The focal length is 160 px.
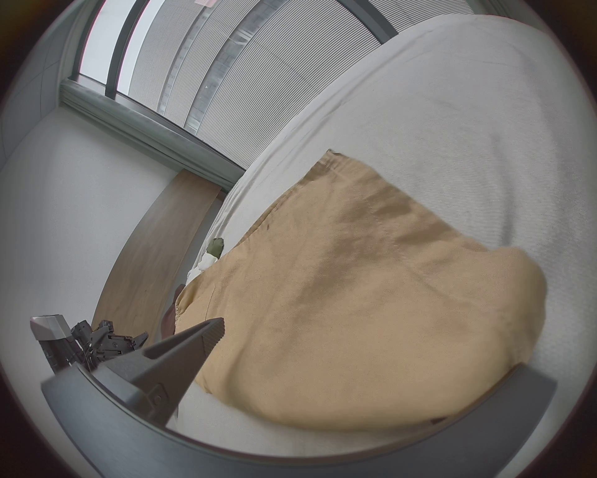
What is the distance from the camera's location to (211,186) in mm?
1246

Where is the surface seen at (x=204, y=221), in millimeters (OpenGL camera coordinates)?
(-728, 146, -1143)

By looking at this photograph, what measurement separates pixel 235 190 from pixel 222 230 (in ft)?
1.50

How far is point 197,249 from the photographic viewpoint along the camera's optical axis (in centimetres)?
102.6

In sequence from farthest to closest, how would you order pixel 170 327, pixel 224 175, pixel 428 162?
pixel 224 175
pixel 170 327
pixel 428 162

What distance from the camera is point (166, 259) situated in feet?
2.74

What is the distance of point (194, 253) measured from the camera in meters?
0.99

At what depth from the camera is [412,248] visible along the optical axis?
0.232ft

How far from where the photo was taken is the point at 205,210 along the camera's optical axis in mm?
1139

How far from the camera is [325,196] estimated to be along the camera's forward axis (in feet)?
0.49

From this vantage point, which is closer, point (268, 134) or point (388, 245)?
point (388, 245)

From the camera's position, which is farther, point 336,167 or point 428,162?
point 336,167

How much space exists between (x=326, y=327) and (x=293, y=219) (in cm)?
11.8

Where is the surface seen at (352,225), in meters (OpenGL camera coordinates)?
(0.037, 0.010, -0.107)

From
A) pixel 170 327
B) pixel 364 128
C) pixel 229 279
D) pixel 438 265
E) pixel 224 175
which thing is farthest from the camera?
pixel 224 175

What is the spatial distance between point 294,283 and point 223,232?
0.55 m

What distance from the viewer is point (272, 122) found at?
0.94 metres

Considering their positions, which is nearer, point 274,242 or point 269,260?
point 269,260

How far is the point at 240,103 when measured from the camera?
0.83 meters

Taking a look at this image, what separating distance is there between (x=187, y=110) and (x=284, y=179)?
4.218 ft

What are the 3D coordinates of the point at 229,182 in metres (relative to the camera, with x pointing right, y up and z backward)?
(-0.575, 0.480, -1.250)

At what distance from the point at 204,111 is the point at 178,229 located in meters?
0.86

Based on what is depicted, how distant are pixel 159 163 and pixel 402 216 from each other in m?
1.70
